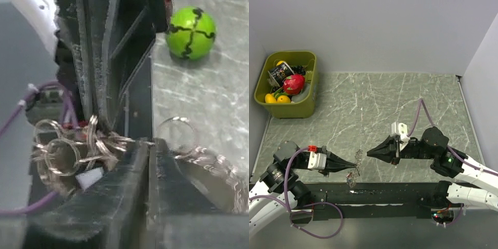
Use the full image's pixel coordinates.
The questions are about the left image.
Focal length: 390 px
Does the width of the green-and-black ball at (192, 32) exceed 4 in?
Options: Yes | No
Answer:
No
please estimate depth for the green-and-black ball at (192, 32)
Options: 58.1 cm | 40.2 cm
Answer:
58.1 cm
